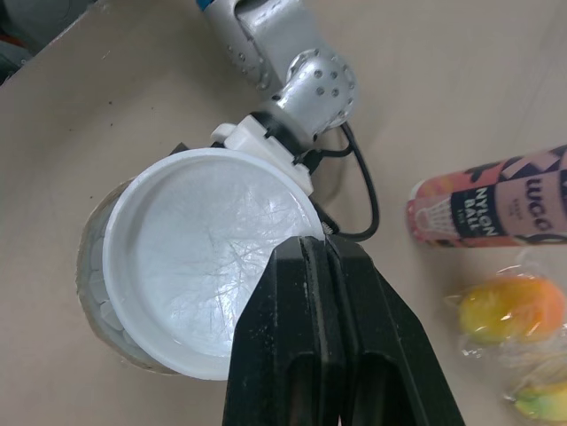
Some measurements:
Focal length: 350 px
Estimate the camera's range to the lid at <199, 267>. roughly 108 mm
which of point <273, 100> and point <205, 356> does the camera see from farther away point <273, 100>
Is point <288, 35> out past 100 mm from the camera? yes
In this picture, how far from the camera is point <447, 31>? roughly 373 mm
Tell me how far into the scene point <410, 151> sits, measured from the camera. roughly 334 mm
